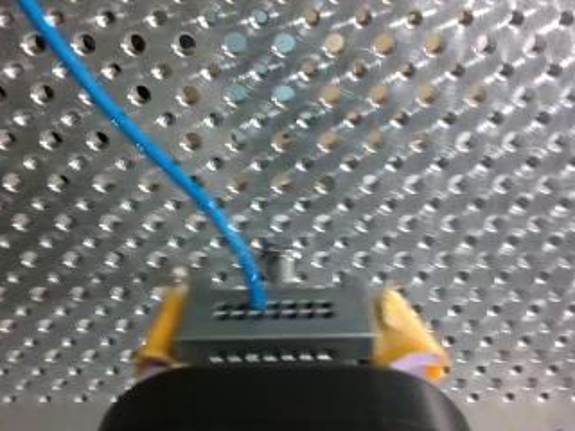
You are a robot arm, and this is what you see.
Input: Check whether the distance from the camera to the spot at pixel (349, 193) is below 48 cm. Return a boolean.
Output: True
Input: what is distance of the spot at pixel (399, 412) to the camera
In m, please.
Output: 0.078 m
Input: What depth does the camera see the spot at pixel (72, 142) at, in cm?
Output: 23.6 cm
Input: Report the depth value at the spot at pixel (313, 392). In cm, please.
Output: 7.9 cm
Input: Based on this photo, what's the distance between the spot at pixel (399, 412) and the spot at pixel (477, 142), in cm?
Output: 18.6 cm
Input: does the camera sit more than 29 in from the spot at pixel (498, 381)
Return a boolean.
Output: False
